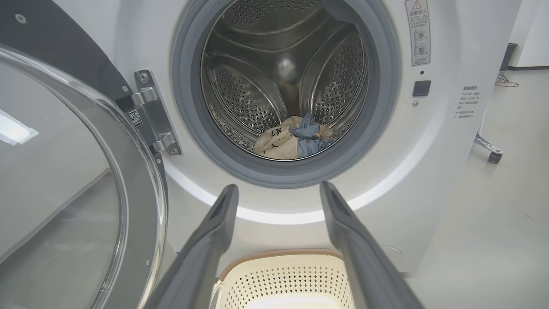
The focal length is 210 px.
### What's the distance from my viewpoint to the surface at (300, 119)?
~21.6 in

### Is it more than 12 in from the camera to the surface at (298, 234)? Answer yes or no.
yes

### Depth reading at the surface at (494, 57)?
~9.8 in

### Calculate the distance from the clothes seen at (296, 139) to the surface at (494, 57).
~13.3 in

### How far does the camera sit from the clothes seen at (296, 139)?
~19.1 in

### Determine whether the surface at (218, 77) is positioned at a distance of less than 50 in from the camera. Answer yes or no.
yes

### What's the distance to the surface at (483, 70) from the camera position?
~10.1 in

